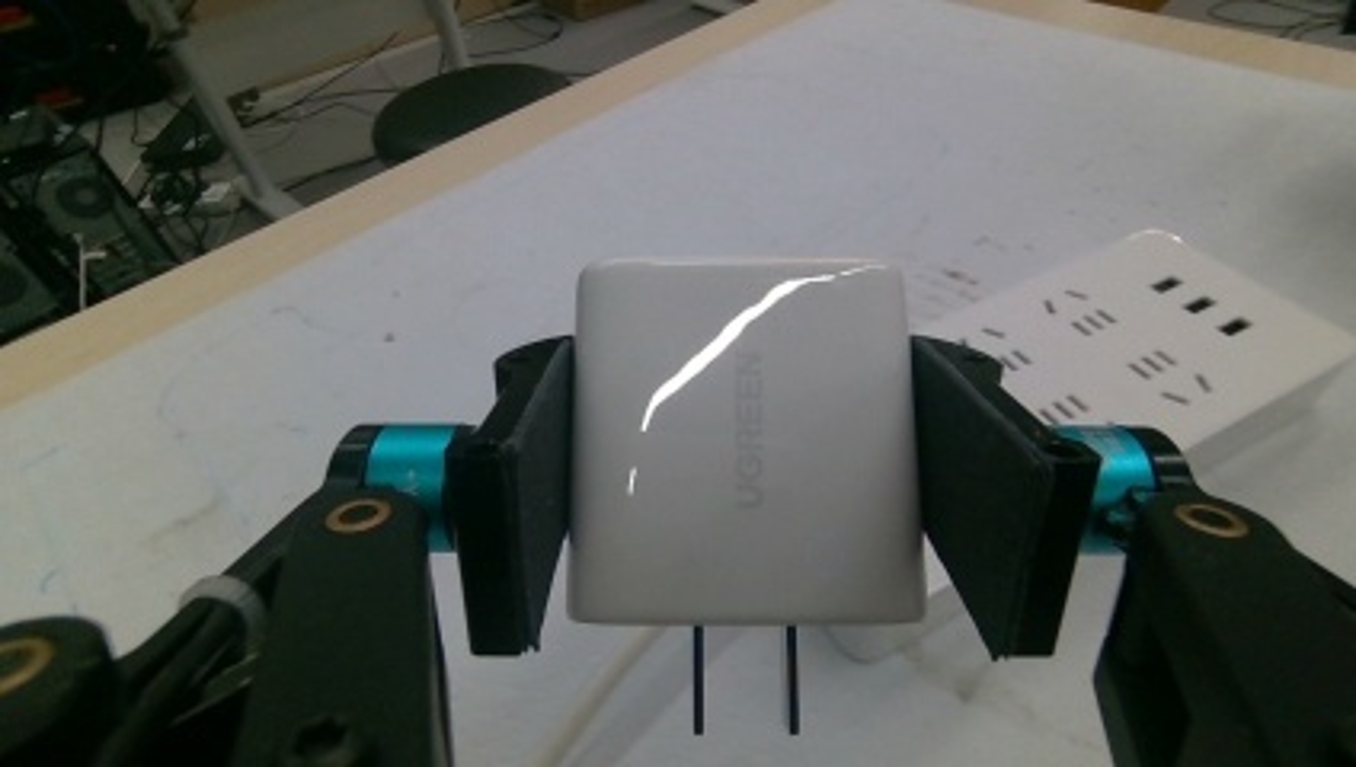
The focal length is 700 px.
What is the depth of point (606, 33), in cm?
237.3
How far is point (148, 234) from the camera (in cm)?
138.8
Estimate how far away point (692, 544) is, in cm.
8.0
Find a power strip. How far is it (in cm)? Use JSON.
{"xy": [1143, 340], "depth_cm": 25.0}
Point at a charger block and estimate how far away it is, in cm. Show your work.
Position in the image: (746, 522)
Edges: (746, 263), (746, 621)
Span in pixels = 621 - 263 = 358 px
Real span ≈ 4.3 cm
Depth = focal length · real span / span in pixels = 700 · 4.3 / 358 = 8.4 cm
